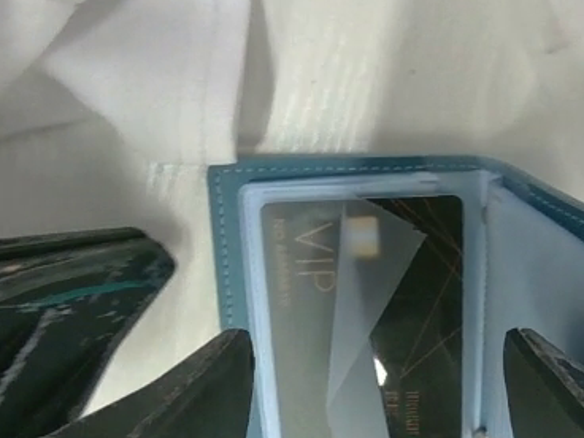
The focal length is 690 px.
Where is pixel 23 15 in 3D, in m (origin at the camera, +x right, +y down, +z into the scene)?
(-0.059, -0.045, 0.164)

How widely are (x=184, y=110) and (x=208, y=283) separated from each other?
55 millimetres

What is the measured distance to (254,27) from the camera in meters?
0.18

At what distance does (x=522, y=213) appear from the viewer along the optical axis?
157mm

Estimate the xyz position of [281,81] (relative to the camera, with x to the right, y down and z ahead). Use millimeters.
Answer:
(-2, -36, 185)

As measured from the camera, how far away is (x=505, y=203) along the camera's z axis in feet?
0.54

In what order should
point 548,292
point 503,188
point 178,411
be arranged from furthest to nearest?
1. point 503,188
2. point 548,292
3. point 178,411

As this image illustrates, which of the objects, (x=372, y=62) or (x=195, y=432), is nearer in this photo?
(x=195, y=432)

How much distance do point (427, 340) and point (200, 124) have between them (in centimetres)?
8.3

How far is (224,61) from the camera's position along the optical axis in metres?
0.17

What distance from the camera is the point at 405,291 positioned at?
0.602ft

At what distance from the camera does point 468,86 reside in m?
0.18

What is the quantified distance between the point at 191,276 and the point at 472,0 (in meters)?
0.11

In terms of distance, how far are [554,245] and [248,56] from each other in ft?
0.30

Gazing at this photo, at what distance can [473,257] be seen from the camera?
18.0 cm

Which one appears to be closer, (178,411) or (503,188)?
(178,411)

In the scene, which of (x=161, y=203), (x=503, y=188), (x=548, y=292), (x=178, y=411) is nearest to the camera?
(x=178, y=411)

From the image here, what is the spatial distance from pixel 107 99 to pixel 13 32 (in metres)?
0.02

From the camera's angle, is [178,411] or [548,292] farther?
[548,292]

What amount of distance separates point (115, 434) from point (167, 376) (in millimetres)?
25

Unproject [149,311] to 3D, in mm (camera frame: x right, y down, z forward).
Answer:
(-41, 28, 208)

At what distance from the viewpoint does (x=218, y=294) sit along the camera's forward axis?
197mm

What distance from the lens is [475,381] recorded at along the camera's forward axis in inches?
7.36
